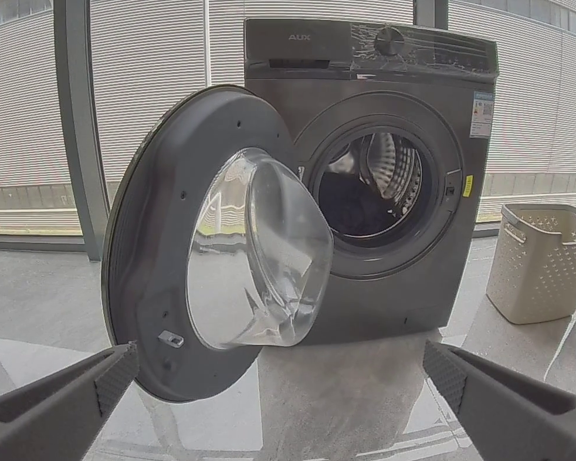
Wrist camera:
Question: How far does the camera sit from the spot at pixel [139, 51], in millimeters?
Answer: 1043

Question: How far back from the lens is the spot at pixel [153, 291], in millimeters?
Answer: 267

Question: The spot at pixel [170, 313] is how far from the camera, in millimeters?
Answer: 296

